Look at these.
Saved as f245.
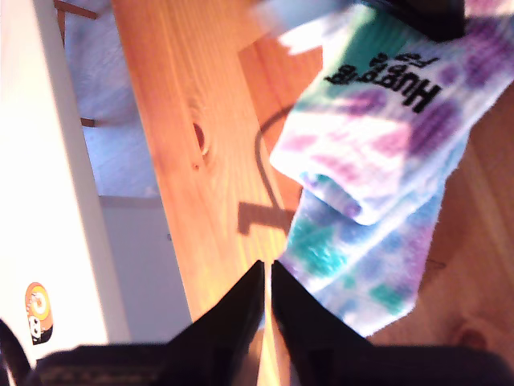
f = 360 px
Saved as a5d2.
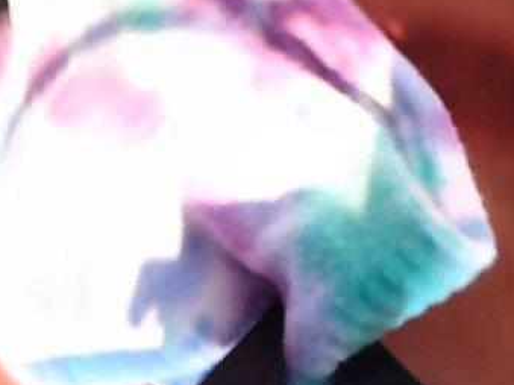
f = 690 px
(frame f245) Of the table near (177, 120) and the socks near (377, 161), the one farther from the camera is the table.
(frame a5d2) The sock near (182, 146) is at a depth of 12.5 centimeters.
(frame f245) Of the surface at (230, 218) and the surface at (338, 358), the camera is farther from the surface at (230, 218).
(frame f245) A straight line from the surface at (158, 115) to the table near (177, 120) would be 1.8 centimeters long.
